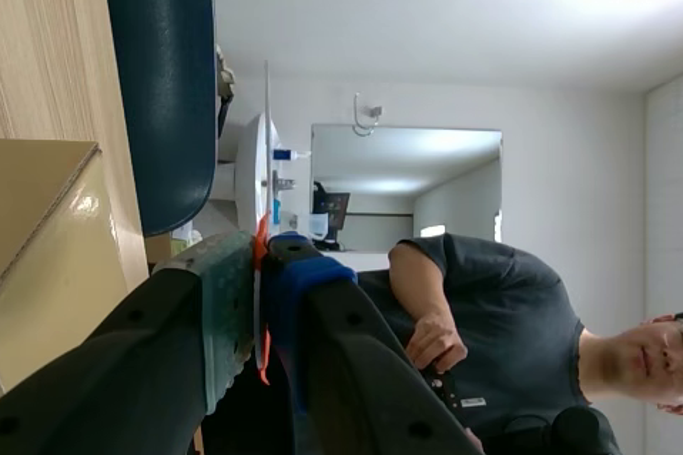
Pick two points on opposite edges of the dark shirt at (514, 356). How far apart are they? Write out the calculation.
Real size ≈ 36.9 cm
Edges: (484, 240), (533, 425)
Apparent size = √((533 − 484)² + (425 − 240)²) = 191 px
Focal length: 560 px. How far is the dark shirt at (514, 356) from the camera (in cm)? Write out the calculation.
Distance = focal length × real size / apparent size = 560 × 36.9 / 191 = 108.2 cm
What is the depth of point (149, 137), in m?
0.58
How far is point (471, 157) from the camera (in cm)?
285.2
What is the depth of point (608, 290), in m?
2.60
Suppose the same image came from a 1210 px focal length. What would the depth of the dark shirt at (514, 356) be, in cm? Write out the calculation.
Distance = focal length × real size / apparent size = 1210 × 36.9 / 191 = 233.8 cm
